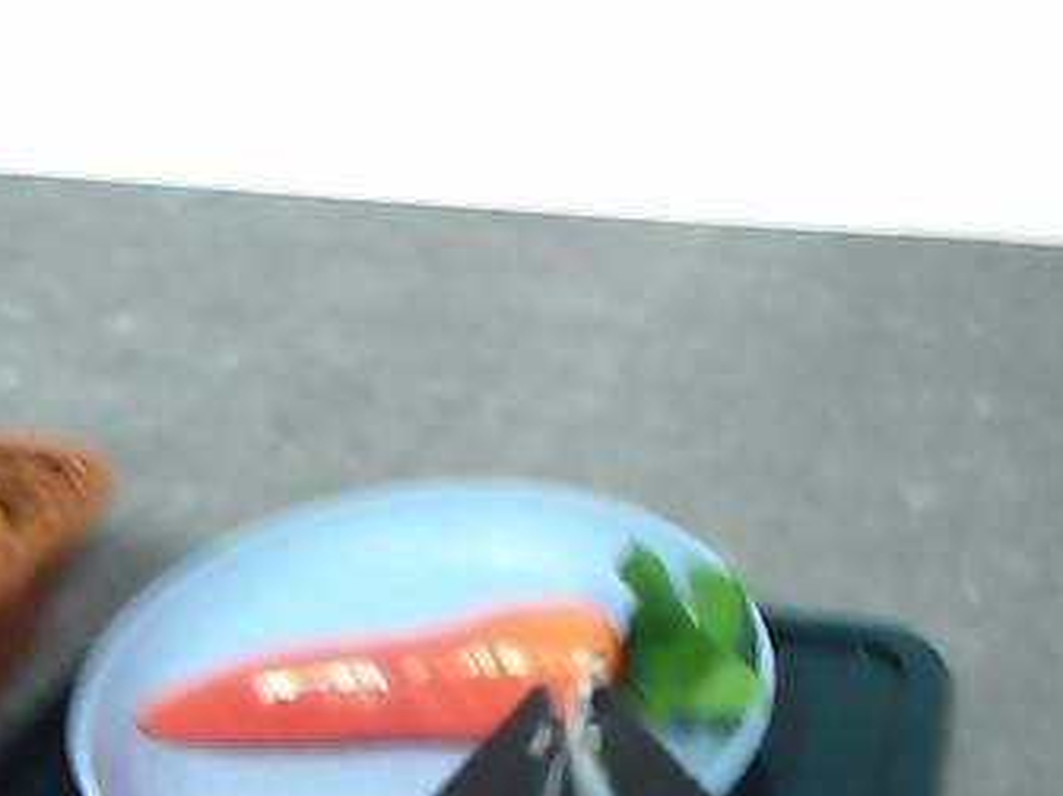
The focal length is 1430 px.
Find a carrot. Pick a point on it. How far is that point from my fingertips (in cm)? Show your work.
Where the fingertips would meet: pixel (579, 789), depth ≈ 12.3 cm
Carrot: pixel (448, 680), depth ≈ 40.1 cm
Ahead = object depth - fingertip depth = 40.1 - 12.3 = 27.8 cm
Right of the fingertips ≈ -3.4 cm
Down from the fingertips ≈ 3.6 cm
Straight-line distance = sqrt(ahead^2 + right^2 + down^2) = sqrt(27.8^2 + (-3.4)^2 + 3.6^2) = 28.2 cm
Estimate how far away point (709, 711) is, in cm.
39.3
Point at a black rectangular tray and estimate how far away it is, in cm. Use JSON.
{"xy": [836, 791], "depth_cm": 40.4}
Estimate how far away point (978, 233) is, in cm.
76.6
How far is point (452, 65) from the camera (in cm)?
80.9
